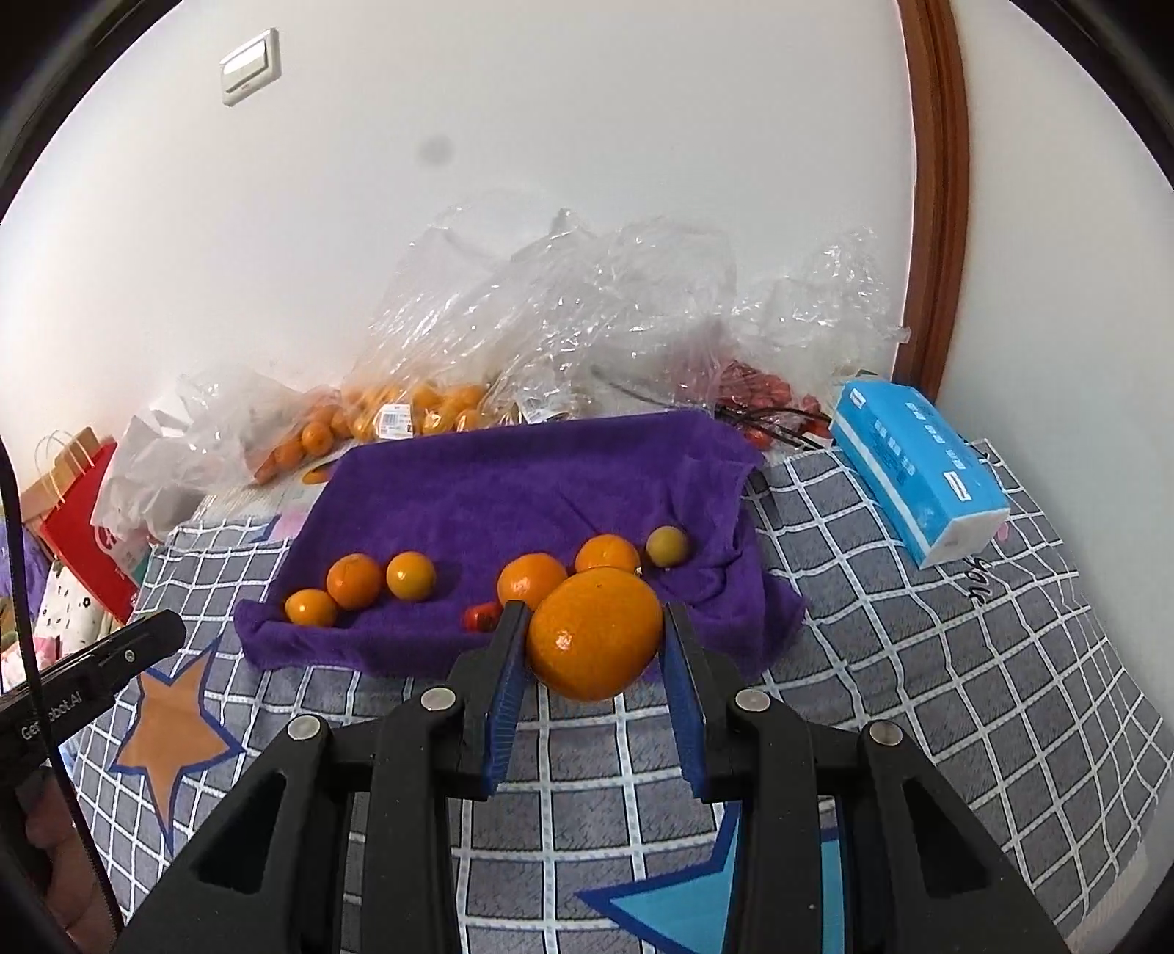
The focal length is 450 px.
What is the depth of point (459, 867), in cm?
16.1
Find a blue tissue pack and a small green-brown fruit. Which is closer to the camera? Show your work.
Blue tissue pack: at (916, 470), depth ≈ 25.4 cm
Small green-brown fruit: at (665, 546), depth ≈ 28.4 cm
Depths: 25.4 < 28.4
Closer: blue tissue pack
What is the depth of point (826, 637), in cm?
24.0
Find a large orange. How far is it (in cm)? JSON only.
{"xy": [593, 635], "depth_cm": 10.0}
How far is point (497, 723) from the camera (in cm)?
7.5
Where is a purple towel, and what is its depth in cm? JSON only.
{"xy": [513, 485], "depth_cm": 37.0}
